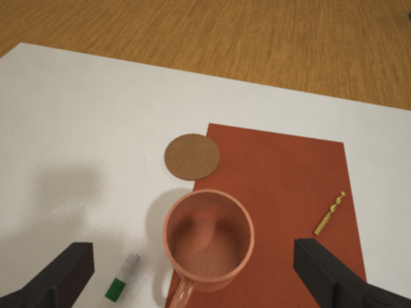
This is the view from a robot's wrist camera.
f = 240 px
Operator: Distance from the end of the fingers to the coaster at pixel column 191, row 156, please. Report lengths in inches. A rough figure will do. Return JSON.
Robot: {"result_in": 10}
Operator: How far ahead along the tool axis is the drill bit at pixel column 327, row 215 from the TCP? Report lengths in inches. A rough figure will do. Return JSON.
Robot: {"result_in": 8}
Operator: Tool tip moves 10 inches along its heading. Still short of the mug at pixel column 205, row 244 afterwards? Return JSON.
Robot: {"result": false}
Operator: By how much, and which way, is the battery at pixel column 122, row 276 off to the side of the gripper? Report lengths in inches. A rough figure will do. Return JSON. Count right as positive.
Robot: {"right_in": -3}
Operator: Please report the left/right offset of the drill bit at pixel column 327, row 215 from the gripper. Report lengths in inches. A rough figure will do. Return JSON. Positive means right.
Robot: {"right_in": 7}
